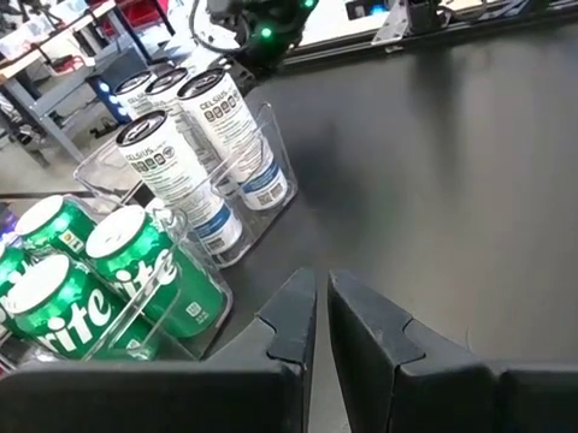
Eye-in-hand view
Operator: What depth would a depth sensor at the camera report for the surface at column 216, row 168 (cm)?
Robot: 38.9
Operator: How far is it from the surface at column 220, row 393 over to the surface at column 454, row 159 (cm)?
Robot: 42.3
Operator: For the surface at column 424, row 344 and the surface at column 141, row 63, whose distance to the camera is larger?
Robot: surface at column 141, row 63
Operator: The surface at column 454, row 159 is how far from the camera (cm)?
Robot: 41.0
